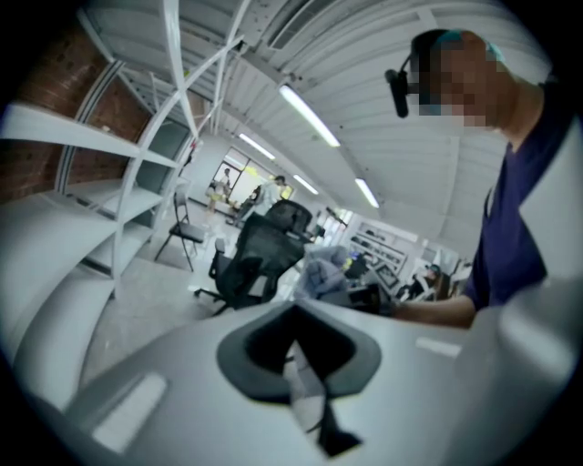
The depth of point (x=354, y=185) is 3429 mm.
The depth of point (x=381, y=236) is 3651 mm.
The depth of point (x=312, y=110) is 1428 mm.
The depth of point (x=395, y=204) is 3042 mm.
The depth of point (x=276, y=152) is 3532 mm.
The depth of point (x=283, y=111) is 2096 mm.
